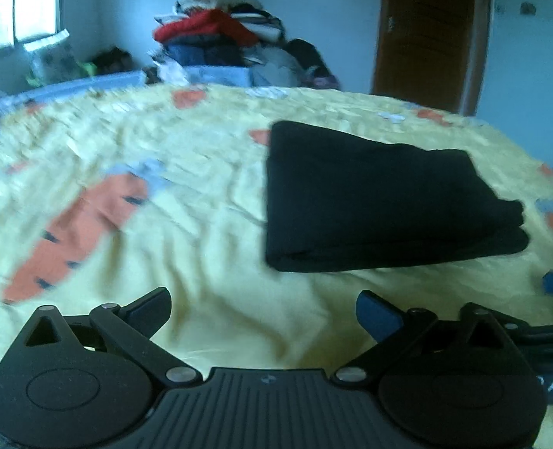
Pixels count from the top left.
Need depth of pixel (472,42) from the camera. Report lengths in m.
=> I'd estimate 1.682 m.
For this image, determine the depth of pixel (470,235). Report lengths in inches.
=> The depth is 7.9 in.
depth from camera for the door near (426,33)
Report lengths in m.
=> 1.806 m.
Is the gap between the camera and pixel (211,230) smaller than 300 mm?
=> Yes.
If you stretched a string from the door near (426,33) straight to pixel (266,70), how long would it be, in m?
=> Around 1.468 m.
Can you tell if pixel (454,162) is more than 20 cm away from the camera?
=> Yes.
